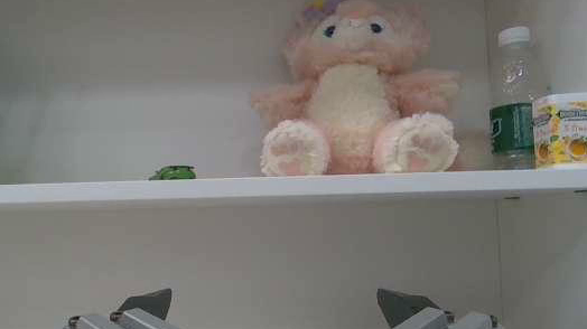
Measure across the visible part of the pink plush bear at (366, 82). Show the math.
Physical size ~ 20.8 cm
Endpoints: (283, 85), (458, 80)
Apparent size = sqrt((458 - 283)**2 + (85 - 80)**2) = 175 px
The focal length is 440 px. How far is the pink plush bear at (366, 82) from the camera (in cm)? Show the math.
Distance from the camera = focal length * physical size / apparent size = 440 * 20.8 / 175 = 52.3 cm
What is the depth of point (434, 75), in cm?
51.7
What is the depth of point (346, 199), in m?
0.49
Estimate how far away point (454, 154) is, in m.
0.43
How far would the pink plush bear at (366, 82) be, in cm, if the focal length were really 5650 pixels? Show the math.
Distance from the camera = focal length * physical size / apparent size = 5650 * 20.8 / 175 = 671.5 cm
